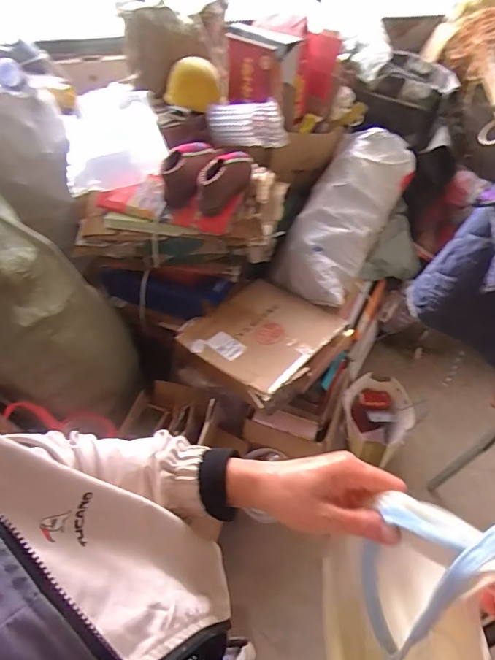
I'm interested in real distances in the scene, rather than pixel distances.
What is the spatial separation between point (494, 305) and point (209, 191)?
86.2 centimetres

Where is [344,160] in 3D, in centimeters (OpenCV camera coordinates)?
(36.9, -64.2, 163.2)

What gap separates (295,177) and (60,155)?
0.824 meters

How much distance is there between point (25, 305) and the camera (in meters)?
1.158

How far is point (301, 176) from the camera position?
1.657 m

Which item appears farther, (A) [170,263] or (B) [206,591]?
(A) [170,263]

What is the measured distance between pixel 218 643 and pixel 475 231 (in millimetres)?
1062

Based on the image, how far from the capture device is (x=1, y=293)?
3.597ft

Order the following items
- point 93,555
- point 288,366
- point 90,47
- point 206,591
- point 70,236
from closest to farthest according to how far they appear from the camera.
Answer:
point 93,555 < point 206,591 < point 288,366 < point 70,236 < point 90,47

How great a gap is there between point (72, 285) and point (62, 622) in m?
1.188

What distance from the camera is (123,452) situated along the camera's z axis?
441 millimetres

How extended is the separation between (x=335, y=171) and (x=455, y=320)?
0.743m

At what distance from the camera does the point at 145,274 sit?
1.488m

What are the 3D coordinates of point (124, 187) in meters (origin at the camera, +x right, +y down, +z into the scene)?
(-0.402, -0.464, 1.410)

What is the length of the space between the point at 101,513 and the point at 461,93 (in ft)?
6.601

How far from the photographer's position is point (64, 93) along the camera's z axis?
1.465 meters

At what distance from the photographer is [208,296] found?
1559mm

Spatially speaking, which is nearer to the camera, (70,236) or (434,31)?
(70,236)

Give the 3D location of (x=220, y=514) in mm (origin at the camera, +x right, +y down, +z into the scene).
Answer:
(-26, 182, 425)

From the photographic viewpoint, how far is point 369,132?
167.8 cm

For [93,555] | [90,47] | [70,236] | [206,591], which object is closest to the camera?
[93,555]

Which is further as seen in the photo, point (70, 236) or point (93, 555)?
point (70, 236)

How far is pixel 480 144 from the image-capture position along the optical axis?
5.576 feet
